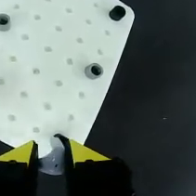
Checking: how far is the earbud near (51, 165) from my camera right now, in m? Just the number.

0.106

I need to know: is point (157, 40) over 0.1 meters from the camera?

yep

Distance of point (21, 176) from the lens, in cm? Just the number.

7.8

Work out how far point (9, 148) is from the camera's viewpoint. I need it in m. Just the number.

0.139

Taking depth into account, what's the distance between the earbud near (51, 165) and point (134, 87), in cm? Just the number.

10.8

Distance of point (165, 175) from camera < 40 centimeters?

yep

